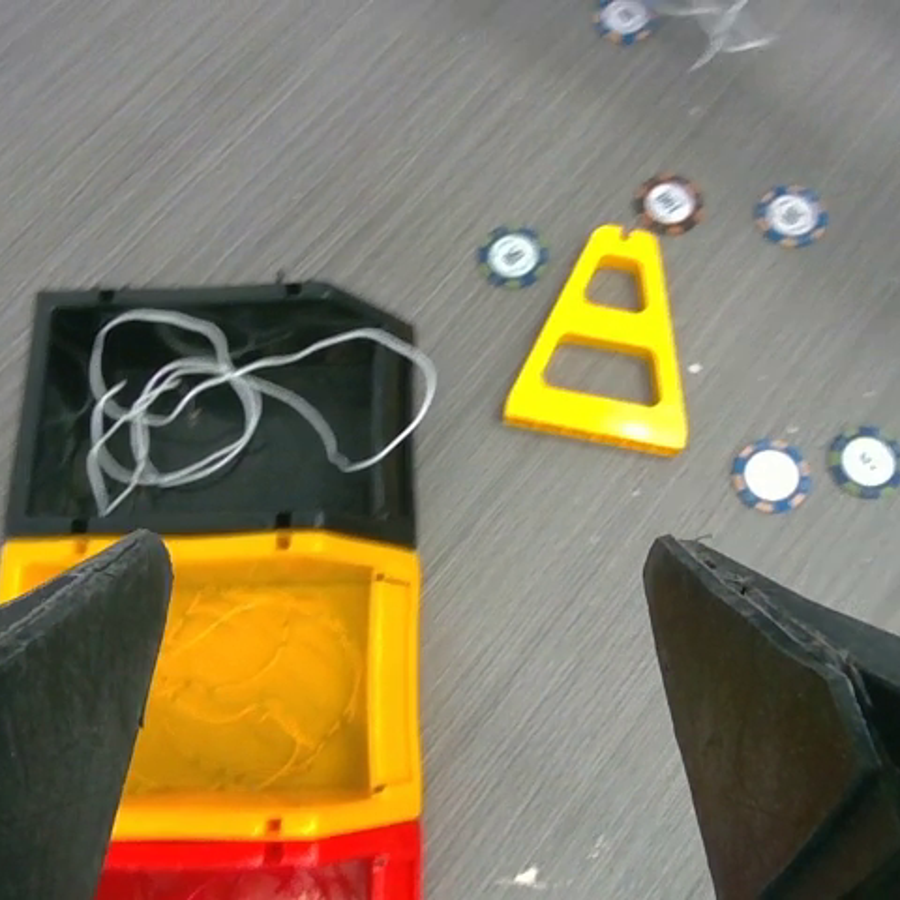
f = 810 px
**Tell me the sideways offset of the yellow bin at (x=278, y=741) relative to the end effector.
a: 73mm to the right b: 73mm to the left**
b

**How far to the left or right of where the gripper is pointing is the yellow triangular block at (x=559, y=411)?
a: 70mm to the right b: 70mm to the left**
a

**How far is the yellow bin in front of your fingers, counting only the gripper's forward direction?
a: 101mm b: 40mm c: 64mm d: 25mm**
c

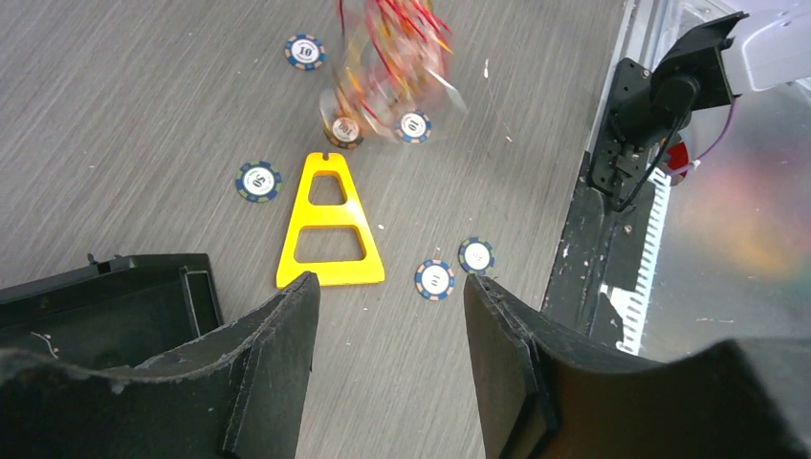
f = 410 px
**Tell me the sideways offset of the yellow triangle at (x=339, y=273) relative to the end effector.
a: 56mm to the left b: 56mm to the right**
a

**How far is the yellow triangle in front of your fingers, counting only the gripper's forward direction?
a: 128mm b: 261mm**
a

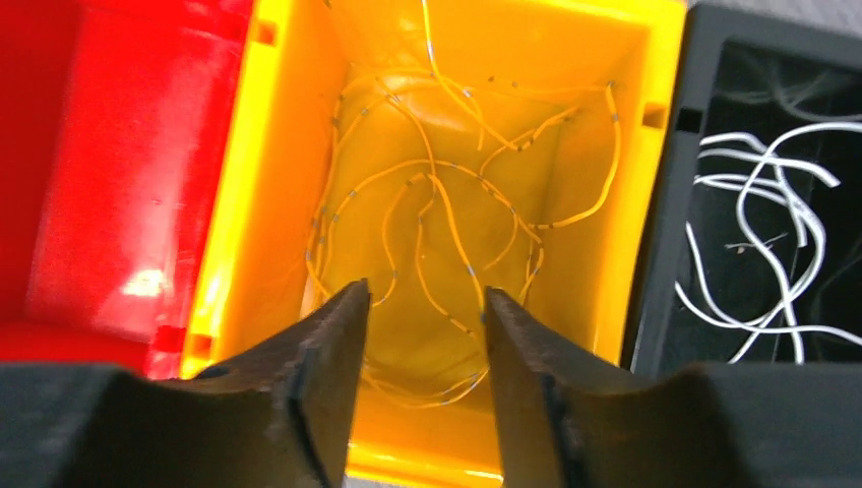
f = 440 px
**Tell me the sideways offset of the yellow bin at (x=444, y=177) relative to the end effector.**
8mm to the right

**How far is the yellow bin in front of your fingers, counting only the gripper's forward direction?
a: 67mm b: 104mm**
a

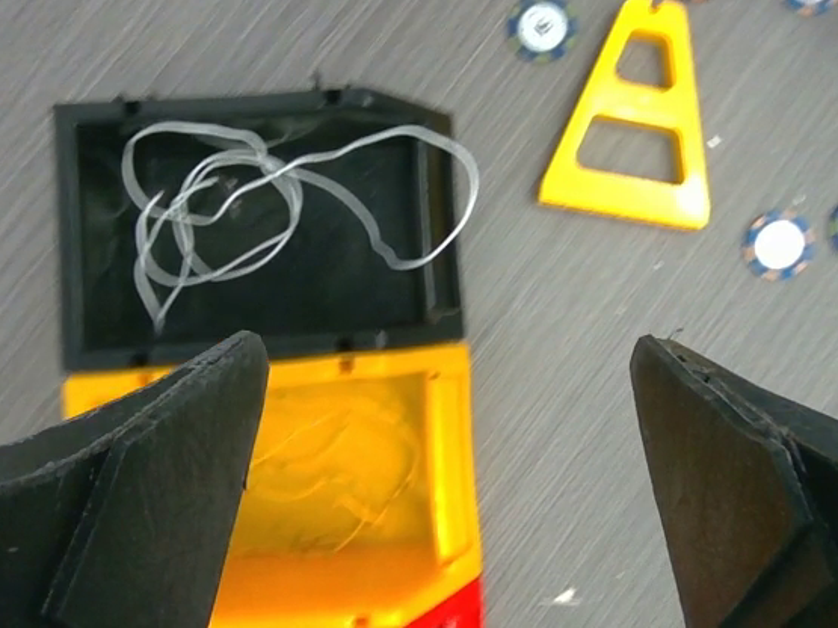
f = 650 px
**Tell me the sideways offset of the yellow triangle relative to the end effector.
a: 88mm to the left b: 88mm to the right**
b

**How far is the yellow triangle in front of your fingers, counting only the gripper's forward direction?
a: 226mm b: 343mm**
a

